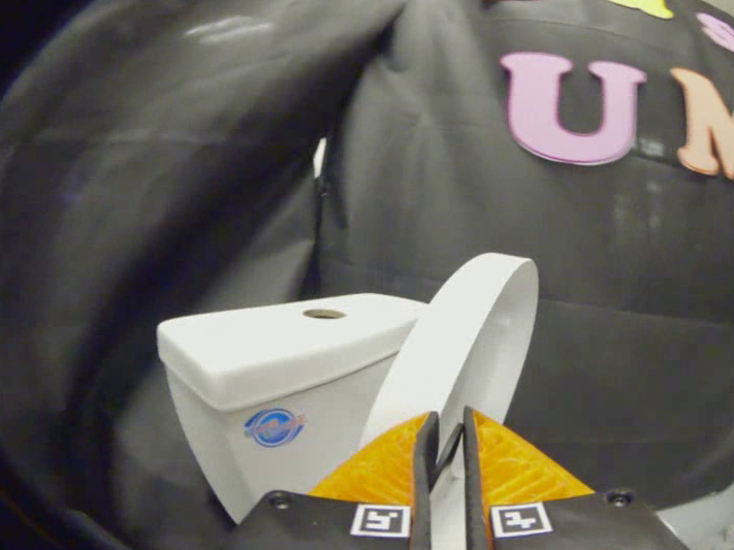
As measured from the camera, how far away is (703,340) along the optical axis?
43.0 cm

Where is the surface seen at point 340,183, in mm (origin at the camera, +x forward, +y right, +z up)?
(651, -60, 207)

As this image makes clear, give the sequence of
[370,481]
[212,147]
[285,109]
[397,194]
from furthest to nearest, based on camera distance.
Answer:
[397,194] > [285,109] > [212,147] > [370,481]

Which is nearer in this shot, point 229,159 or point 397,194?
point 229,159

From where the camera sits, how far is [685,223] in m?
0.434

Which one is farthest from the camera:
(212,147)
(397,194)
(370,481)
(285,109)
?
(397,194)

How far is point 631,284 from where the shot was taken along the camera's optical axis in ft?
1.623

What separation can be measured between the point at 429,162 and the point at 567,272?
0.358 m

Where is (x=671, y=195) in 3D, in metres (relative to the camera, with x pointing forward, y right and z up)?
(0.441, 0.574, 0.192)

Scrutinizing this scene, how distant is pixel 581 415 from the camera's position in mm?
530

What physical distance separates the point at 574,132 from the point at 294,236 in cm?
57.7

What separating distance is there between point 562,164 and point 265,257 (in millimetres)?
569

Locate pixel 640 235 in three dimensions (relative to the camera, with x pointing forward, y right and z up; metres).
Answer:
(0.480, 0.505, 0.092)

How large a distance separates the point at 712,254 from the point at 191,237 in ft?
3.053

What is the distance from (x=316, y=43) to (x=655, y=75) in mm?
702

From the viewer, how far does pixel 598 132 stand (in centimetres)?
49.0

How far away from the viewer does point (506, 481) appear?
2.91 inches

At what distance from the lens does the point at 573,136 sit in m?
0.512

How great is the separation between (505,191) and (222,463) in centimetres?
62.4

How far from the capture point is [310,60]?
0.468m

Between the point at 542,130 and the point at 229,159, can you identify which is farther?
the point at 542,130

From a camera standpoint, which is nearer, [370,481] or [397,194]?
[370,481]

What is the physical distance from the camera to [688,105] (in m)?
0.374
